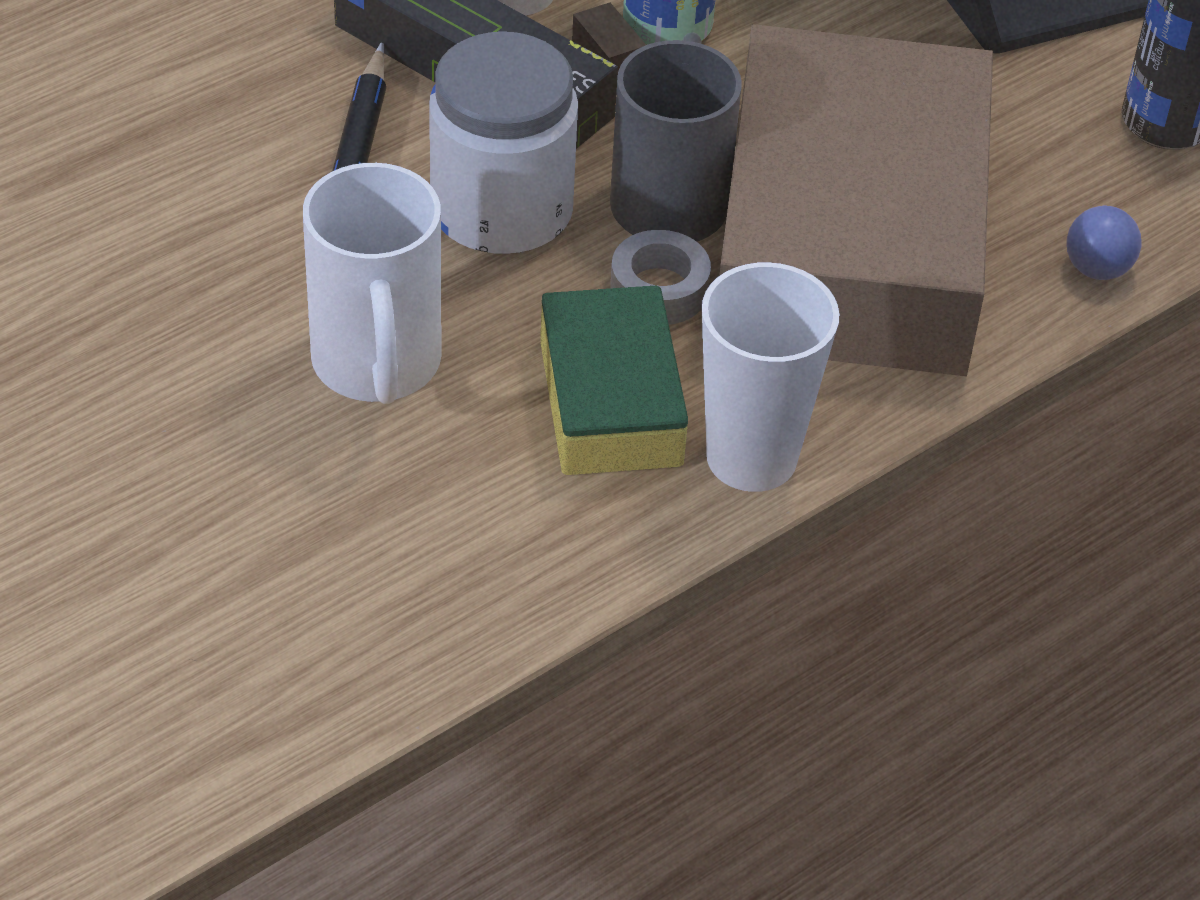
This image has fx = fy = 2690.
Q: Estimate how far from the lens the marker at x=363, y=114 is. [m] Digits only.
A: 1.49
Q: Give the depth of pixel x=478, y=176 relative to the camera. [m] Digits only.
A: 1.40
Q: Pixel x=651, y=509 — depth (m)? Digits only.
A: 1.34
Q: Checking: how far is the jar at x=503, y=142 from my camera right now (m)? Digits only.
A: 1.39
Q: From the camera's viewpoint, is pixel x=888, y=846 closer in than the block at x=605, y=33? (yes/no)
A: no
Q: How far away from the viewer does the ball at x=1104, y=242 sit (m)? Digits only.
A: 1.43
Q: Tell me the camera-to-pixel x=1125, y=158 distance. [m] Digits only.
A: 1.52
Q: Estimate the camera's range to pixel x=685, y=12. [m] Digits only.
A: 1.54
